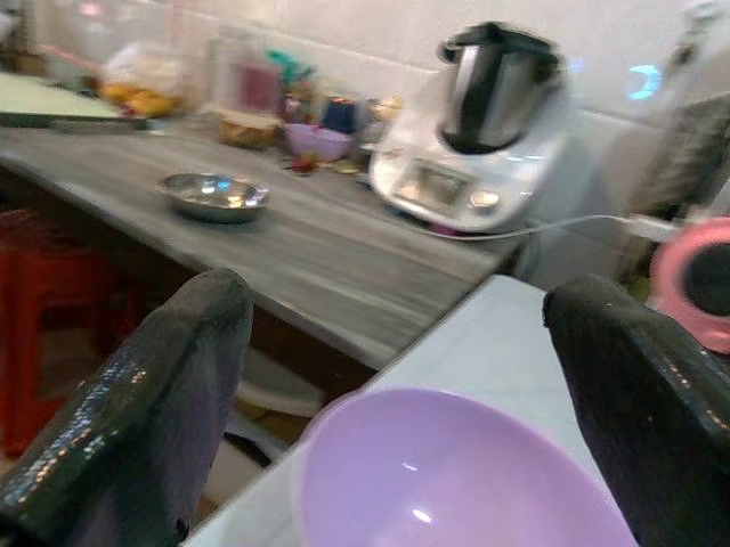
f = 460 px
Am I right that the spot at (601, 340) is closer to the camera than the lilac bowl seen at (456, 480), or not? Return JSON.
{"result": true}

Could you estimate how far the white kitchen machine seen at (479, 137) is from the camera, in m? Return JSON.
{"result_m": 0.824}

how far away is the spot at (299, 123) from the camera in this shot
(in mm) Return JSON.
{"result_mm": 1176}

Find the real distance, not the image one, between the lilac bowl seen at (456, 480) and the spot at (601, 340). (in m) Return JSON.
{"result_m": 0.204}

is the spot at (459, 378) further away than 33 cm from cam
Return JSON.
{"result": true}

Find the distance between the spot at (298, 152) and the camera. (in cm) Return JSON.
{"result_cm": 112.9}

